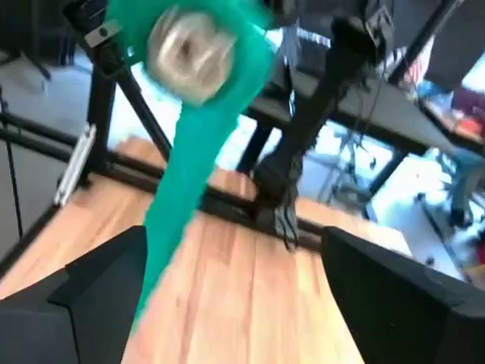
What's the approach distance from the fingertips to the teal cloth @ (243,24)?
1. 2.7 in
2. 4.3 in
1. 2.7 in
